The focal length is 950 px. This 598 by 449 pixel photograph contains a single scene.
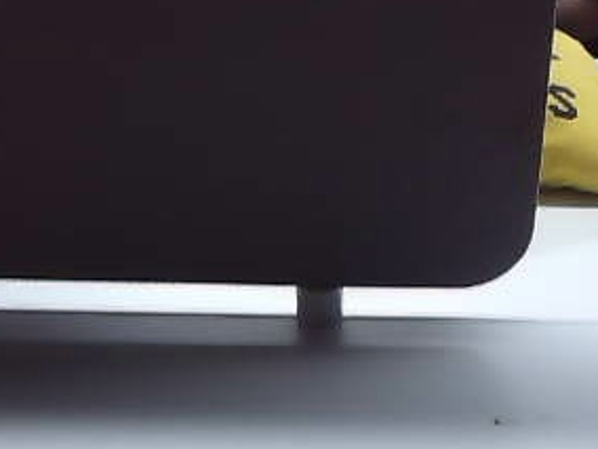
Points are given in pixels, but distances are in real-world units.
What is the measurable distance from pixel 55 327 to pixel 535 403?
0.24 meters

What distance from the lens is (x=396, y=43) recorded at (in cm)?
42.1

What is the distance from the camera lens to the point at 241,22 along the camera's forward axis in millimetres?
422

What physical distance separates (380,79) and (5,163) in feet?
0.58

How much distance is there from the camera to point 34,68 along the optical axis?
0.43 meters

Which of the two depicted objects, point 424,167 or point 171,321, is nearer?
point 424,167

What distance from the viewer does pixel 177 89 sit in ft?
1.42

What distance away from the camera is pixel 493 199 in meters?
0.44

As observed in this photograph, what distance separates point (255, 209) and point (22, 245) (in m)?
0.12

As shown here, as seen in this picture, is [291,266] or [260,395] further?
[291,266]

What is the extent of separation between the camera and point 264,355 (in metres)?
0.45

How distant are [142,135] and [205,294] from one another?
114 mm

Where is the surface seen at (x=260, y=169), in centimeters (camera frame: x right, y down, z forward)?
(-1.8, -2.5, 44.4)

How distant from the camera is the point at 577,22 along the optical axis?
3.19 meters

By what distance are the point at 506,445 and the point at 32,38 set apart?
266 millimetres

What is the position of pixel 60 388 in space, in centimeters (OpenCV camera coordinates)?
(-10.7, 7.4, 42.8)

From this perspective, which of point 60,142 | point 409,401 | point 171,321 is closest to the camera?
point 409,401

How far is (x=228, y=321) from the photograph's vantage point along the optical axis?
19.26 inches

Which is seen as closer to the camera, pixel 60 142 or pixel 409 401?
pixel 409 401

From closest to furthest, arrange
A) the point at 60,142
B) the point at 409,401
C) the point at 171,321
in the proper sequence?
the point at 409,401
the point at 60,142
the point at 171,321

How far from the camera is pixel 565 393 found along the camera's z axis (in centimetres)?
41.2

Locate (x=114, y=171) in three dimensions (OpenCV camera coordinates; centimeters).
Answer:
(-8.5, -2.4, 44.9)

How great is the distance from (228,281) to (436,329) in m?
0.11
